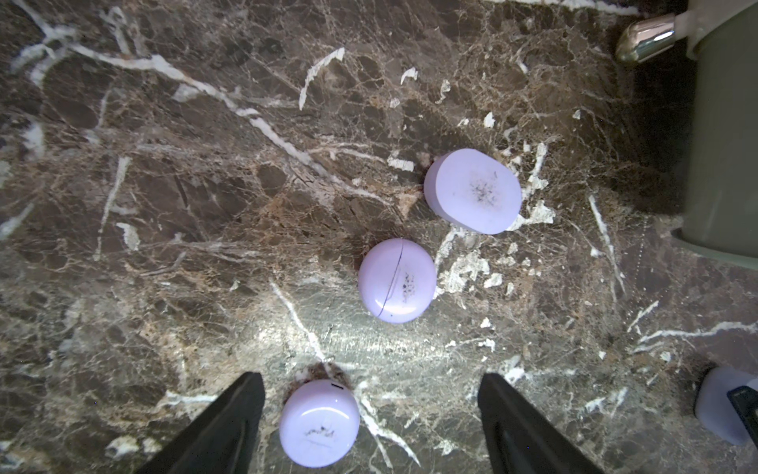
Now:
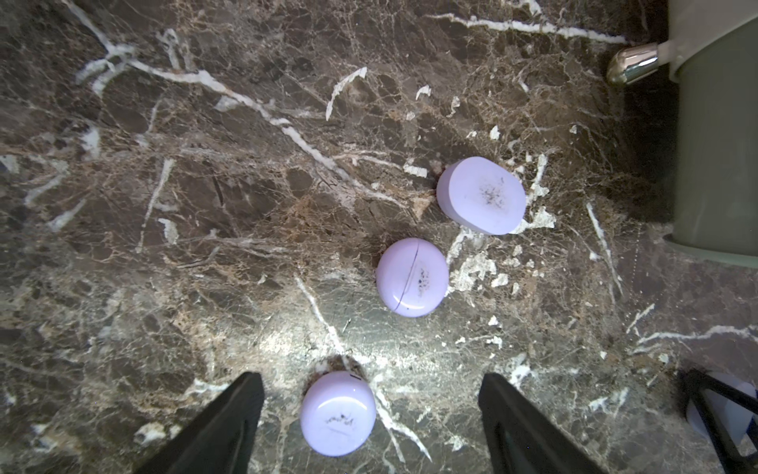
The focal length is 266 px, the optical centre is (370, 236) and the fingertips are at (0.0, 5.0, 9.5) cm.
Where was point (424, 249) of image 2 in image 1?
[409, 251]
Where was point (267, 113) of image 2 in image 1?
[233, 103]
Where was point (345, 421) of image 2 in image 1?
[325, 433]
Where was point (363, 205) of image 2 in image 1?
[343, 204]
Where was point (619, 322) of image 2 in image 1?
[620, 321]
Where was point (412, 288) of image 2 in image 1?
[396, 293]
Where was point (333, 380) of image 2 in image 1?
[313, 389]
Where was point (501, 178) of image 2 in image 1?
[494, 172]
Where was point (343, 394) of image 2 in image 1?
[324, 405]
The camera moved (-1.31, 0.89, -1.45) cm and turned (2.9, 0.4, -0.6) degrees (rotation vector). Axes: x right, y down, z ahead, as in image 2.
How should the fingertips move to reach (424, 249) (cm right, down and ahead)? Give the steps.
Same point in image 1: (409, 251)
Lens distortion: small
Corrected for the turn = (409, 251) rotated by (-2.9, -0.4, 0.6) degrees = (407, 265)
Disparity in x = 407 - 424 = -17 px
Pixels from centre = 407 - 370 = 37 px
Depth = (focal length · move right - pixels from centre · move ahead) / disparity = (266 · (-1.31) - 37 · (-1.45)) / (-17) = (-348.46 - (-53.65)) / (-17) = -294.81 / (-17) = 17.3 cm
Right of the camera = (x - centre x) · depth / focal length = (424 - 370) · 17.3 / 266 = 3.5 cm
Down from the camera = (y - centre y) · depth / focal length = (249 - 236) · 17.3 / 266 = 0.8 cm
Offset = (right, down, depth) - fingertips = (3.5, 0.8, 17.3) - (0.0, 5.0, 9.5) = (3.5, -4.2, 7.8) cm
Is that point where the fingertips would close? no
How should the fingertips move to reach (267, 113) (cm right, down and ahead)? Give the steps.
Same point in image 1: (233, 103)
Lens distortion: small
Corrected for the turn = (233, 103) rotated by (-2.9, -0.4, 0.6) degrees = (235, 118)
Disparity in x = 235 - 267 = -32 px
Pixels from centre = 235 - 370 = -135 px
Depth = (focal length · move right - pixels from centre · move ahead) / disparity = (266 · (-1.31) - (-135) · (-1.45)) / (-32) = (-348.46 - 195.75) / (-32) = -544.21 / (-32) = 17.0 cm
Right of the camera ≈ -6.6 cm
Down from the camera ≈ -7.4 cm
Offset = (right, down, depth) - fingertips = (-6.6, -7.4, 17.0) - (0.0, 5.0, 9.5) = (-6.6, -12.4, 7.5) cm
Is that point where the fingertips would close? no
